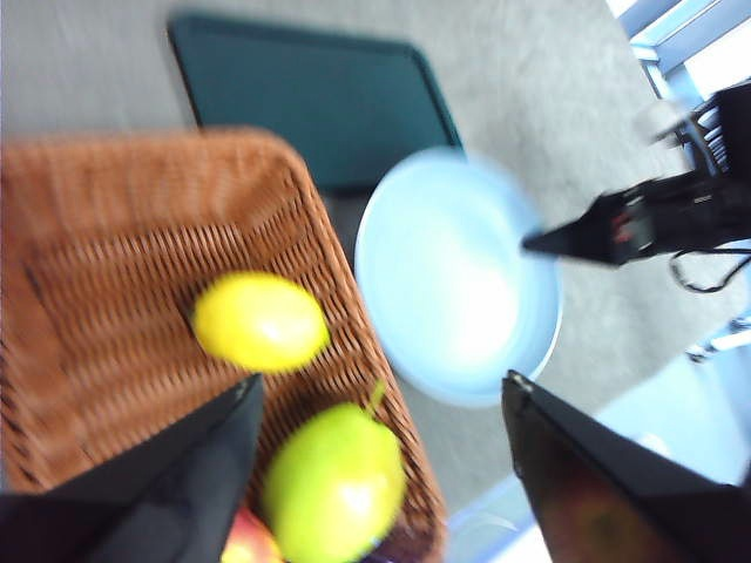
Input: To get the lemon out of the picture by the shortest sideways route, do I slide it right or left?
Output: Left
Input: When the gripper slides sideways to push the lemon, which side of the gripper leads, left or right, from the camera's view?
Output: Left
